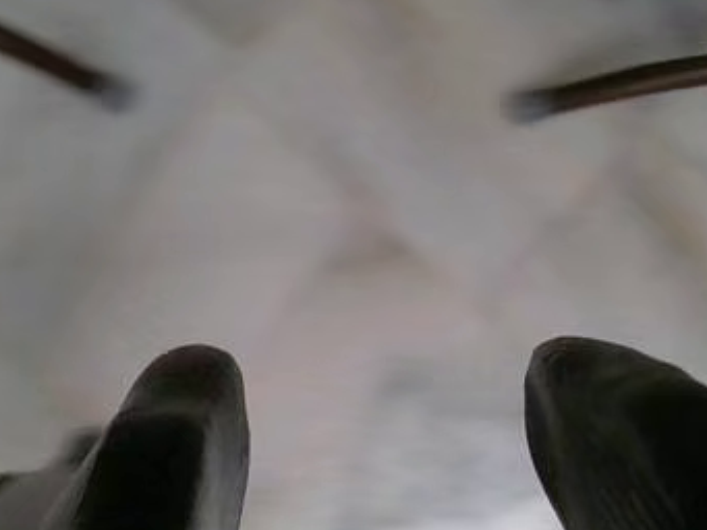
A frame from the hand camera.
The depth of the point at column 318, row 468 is sixty-three centimetres.
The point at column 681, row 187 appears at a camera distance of seventy-four centimetres.
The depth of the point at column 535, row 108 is seventy-two centimetres.
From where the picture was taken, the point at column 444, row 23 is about seventy-five centimetres away.
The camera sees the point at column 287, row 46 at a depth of seventy-three centimetres.
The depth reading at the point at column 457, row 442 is sixty-four centimetres.
